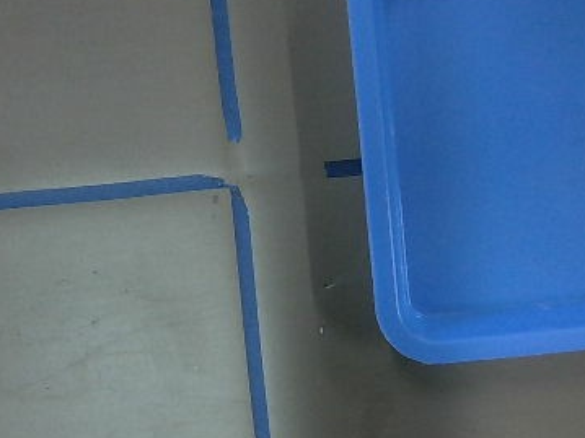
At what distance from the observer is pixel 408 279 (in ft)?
1.580

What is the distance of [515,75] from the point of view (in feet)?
1.555

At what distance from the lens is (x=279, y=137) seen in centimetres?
47.8

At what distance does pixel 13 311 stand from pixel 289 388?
18.7cm

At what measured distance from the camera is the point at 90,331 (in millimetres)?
487

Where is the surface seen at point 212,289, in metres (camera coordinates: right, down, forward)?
(-0.052, 0.045, 0.485)

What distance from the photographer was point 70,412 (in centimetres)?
49.2

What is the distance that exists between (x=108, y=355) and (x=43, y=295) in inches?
2.27

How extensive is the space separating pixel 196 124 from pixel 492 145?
0.613 feet

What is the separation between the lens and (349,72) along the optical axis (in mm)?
475

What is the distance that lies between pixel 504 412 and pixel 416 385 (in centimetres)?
6.1

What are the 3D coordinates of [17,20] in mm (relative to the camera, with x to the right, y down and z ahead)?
(-171, -124, 471)

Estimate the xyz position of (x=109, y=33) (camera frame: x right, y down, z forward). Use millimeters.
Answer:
(-114, -115, 472)

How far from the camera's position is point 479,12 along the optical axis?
0.470 metres

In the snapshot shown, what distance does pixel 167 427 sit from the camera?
49.3cm

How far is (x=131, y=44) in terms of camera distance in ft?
1.549

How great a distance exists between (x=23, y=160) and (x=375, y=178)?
223 mm

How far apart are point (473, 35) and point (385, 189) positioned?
114 mm
